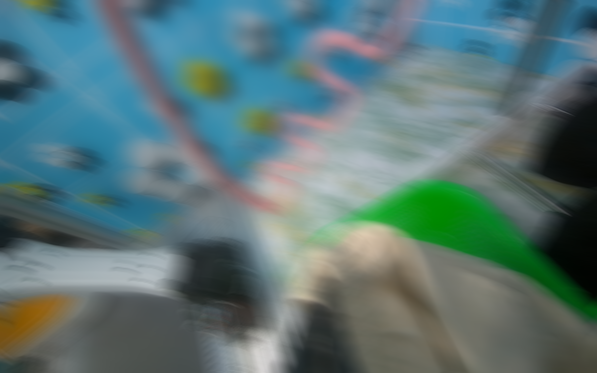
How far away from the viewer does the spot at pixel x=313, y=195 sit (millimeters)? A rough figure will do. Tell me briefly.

About 504 mm.

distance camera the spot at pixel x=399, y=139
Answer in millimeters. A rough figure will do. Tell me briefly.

Its depth is about 506 mm.

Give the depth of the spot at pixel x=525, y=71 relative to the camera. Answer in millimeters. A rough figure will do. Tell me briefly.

311 mm, roughly.

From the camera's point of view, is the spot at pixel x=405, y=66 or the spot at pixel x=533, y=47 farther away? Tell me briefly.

The spot at pixel x=405, y=66 is the more distant one.

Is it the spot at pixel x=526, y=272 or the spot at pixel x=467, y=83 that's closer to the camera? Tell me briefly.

The spot at pixel x=526, y=272 is in front.

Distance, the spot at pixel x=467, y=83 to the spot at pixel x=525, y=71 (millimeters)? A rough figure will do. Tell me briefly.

Somewhere around 238 mm.

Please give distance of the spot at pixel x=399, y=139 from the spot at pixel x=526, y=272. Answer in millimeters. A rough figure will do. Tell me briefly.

Somewhere around 333 mm.

